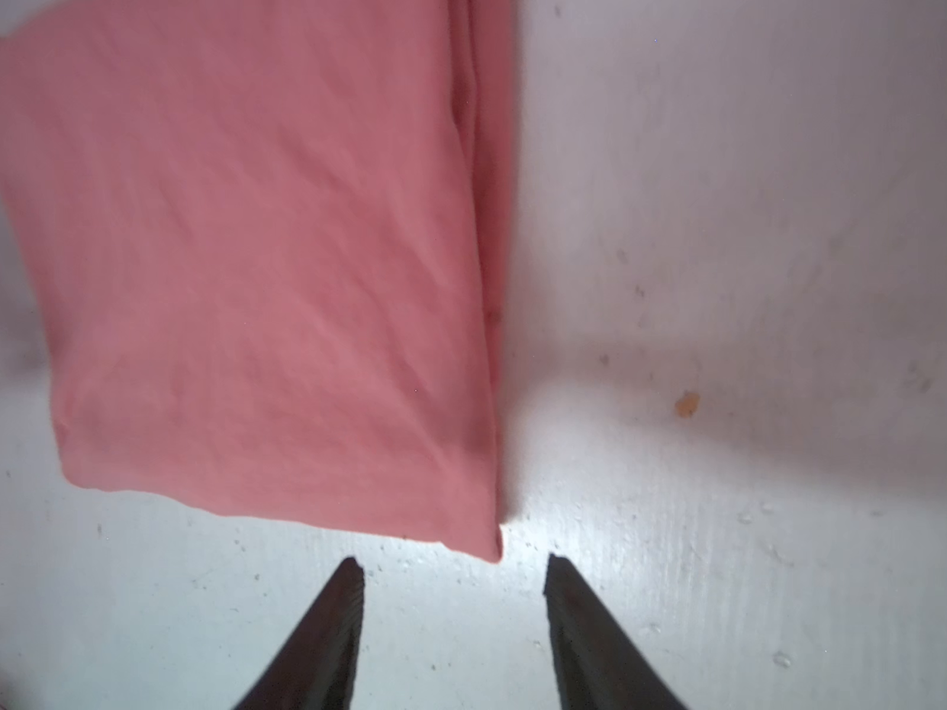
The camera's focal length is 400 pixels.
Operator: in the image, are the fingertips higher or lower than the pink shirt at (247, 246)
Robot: lower
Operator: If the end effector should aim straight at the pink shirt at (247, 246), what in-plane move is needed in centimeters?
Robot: left 8 cm, up 5 cm
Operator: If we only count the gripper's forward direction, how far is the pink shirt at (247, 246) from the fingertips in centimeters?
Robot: roughly 9 cm
